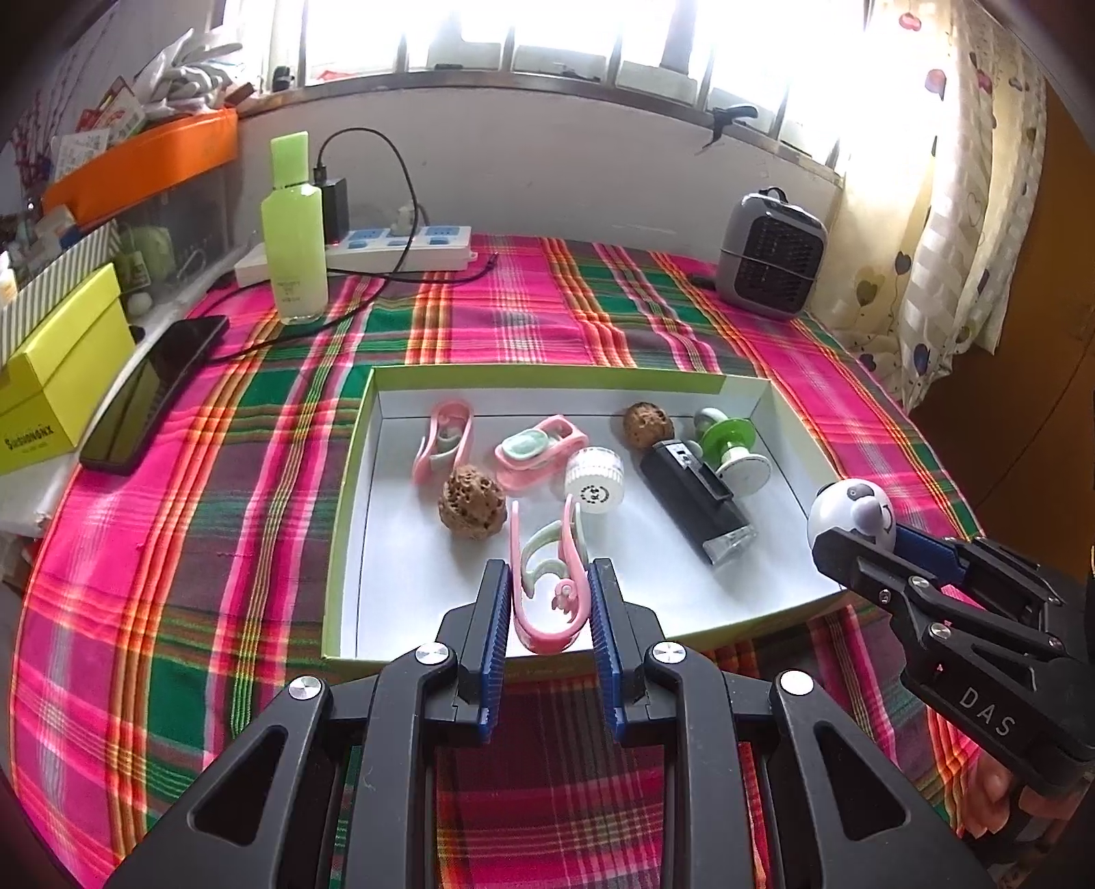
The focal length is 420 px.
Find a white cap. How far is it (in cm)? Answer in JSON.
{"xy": [594, 479], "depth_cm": 18.2}
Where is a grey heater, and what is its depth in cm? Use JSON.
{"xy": [769, 256], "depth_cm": 35.7}
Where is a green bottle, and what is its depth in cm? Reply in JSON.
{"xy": [292, 231], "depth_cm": 23.1}
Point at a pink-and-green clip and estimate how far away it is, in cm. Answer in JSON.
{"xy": [548, 580], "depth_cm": 11.8}
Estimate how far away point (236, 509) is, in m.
0.170
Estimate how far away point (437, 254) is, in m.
0.354
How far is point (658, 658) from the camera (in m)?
0.076
